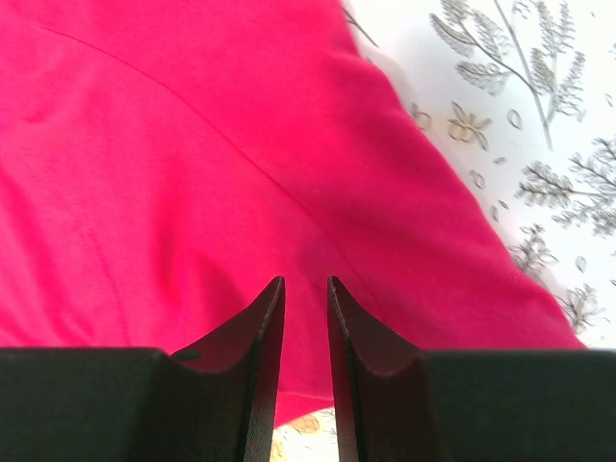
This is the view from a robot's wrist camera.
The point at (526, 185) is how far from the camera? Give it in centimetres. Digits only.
13.5
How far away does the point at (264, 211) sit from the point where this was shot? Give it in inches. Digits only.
6.1
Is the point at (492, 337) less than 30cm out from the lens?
Yep
